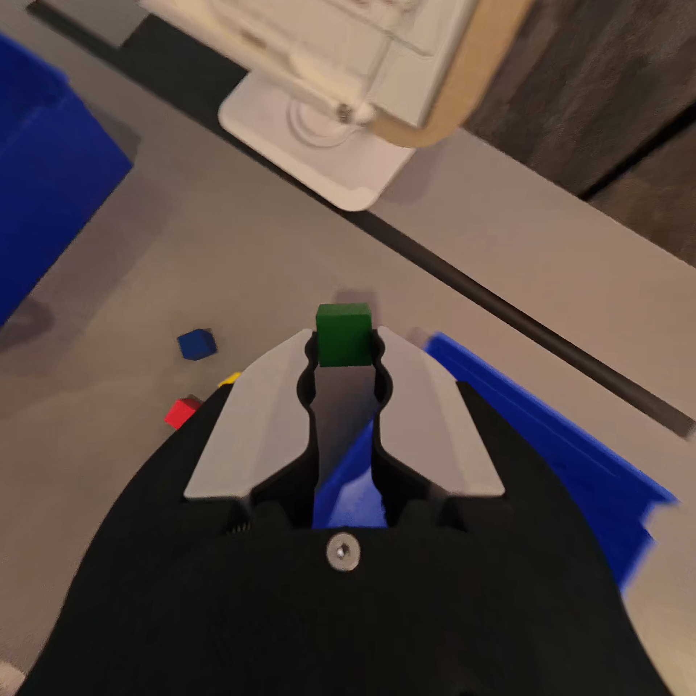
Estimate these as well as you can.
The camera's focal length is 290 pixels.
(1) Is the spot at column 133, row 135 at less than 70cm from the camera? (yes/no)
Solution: Yes.
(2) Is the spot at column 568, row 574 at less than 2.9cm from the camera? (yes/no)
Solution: No.
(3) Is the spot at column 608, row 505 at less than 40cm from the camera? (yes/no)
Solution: Yes.
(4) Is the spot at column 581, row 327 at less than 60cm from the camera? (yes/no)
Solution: Yes.
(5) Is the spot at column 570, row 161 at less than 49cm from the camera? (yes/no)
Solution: No.
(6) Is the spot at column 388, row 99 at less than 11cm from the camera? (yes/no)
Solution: No.
